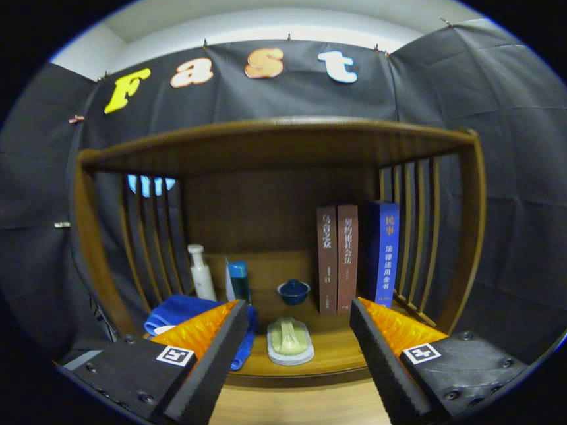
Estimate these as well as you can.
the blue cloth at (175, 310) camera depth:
317 millimetres.
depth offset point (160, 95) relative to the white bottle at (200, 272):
374 millimetres.
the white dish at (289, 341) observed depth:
275 millimetres.
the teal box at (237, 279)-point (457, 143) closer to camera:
Point (457, 143).
